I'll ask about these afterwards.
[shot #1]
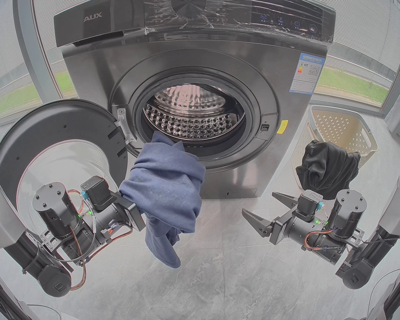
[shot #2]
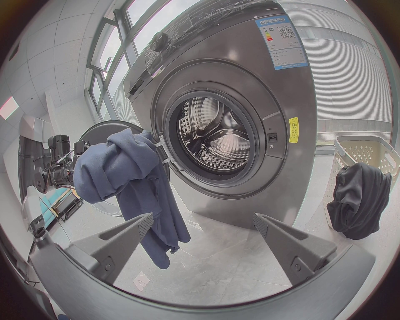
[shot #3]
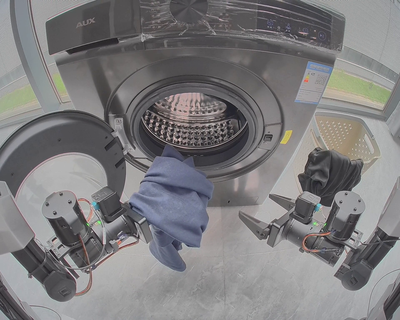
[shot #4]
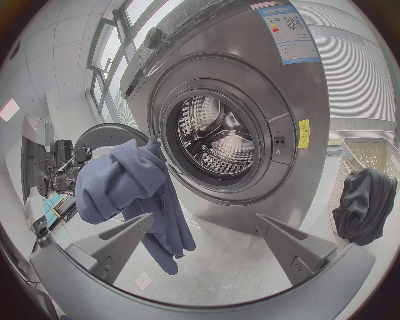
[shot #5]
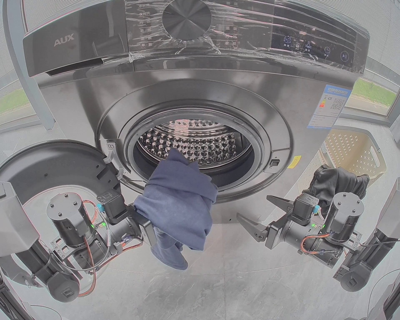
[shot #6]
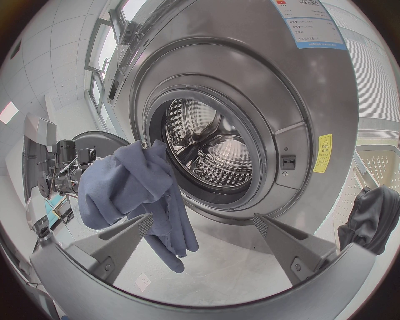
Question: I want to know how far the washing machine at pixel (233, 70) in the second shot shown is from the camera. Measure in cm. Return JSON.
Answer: {"result_cm": 17.7}

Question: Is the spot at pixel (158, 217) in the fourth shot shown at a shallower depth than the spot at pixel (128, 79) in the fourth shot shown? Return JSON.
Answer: {"result": true}

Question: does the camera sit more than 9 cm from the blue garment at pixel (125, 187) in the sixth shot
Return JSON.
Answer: {"result": true}

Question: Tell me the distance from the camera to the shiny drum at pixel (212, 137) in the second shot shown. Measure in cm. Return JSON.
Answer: {"result_cm": 65.0}

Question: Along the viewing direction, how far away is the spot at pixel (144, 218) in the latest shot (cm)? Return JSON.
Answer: {"result_cm": 8.4}

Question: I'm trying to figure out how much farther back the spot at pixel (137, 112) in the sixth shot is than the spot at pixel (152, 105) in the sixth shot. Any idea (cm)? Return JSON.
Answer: {"result_cm": 5.1}

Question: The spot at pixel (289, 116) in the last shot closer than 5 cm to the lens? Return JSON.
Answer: {"result": false}

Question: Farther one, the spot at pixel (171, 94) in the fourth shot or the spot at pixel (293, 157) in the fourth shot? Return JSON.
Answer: {"result": "spot at pixel (171, 94) in the fourth shot"}

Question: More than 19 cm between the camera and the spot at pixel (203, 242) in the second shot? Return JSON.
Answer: {"result": true}

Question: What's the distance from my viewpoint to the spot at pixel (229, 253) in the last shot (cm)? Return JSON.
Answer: {"result_cm": 39.1}

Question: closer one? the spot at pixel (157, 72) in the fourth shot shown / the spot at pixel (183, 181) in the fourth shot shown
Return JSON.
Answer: {"result": "spot at pixel (157, 72) in the fourth shot shown"}

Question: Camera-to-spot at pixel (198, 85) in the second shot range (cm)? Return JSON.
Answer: {"result_cm": 23.8}

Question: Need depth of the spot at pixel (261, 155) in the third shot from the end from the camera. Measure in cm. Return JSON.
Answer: {"result_cm": 22.0}

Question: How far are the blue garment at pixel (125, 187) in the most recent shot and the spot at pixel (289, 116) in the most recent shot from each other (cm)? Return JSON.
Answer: {"result_cm": 22.4}

